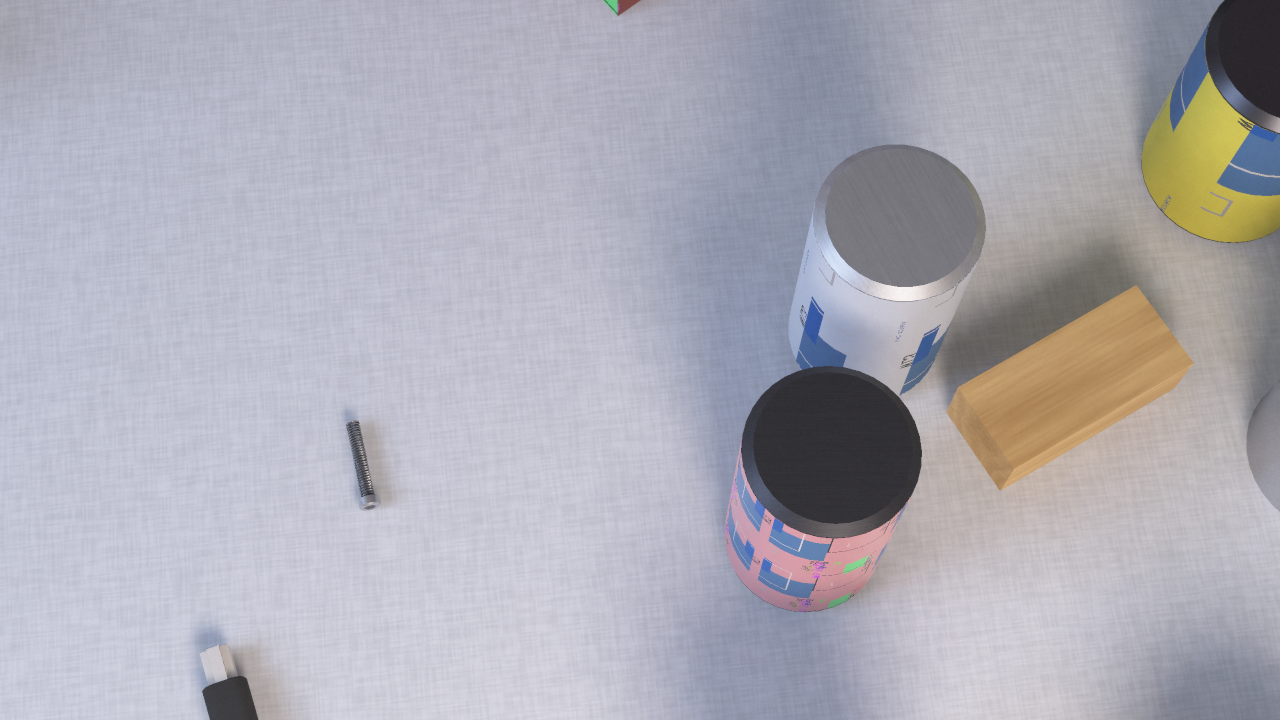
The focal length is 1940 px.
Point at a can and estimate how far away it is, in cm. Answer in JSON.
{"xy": [885, 264], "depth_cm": 73.2}
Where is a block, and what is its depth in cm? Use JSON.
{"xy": [1068, 387], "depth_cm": 81.2}
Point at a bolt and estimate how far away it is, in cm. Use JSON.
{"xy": [362, 468], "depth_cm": 82.1}
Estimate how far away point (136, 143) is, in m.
0.88
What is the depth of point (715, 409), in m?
0.84
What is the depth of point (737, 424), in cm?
83.8
